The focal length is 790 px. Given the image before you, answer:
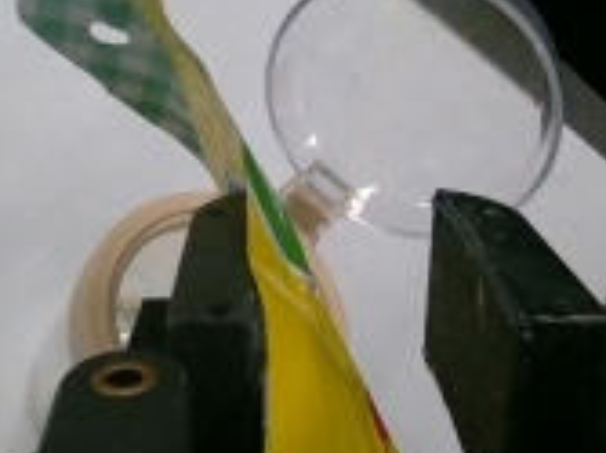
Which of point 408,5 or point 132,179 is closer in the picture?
point 408,5

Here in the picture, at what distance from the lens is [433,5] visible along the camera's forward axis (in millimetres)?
196

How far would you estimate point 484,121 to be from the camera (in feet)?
0.69

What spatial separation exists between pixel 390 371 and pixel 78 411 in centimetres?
29.2

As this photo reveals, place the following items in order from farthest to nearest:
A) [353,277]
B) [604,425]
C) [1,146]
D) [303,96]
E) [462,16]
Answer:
[353,277]
[1,146]
[303,96]
[462,16]
[604,425]

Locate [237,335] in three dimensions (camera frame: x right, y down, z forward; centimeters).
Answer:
(-0.7, 1.1, 7.8)

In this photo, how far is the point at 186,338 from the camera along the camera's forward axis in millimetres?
77

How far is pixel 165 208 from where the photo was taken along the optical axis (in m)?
0.23

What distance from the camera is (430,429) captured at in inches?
13.61

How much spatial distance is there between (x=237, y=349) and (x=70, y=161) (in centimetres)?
26.4

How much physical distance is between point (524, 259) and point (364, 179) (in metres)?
0.14

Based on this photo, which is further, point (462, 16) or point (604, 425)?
point (462, 16)

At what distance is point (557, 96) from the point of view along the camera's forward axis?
19.4 centimetres

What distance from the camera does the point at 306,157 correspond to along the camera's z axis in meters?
0.23

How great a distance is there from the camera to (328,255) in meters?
0.36

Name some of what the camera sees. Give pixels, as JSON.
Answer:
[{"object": "bag", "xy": [321, 447]}]

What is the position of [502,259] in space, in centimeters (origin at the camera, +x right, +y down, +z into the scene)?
(2.3, 0.4, 9.1)

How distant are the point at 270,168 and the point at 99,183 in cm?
8.2
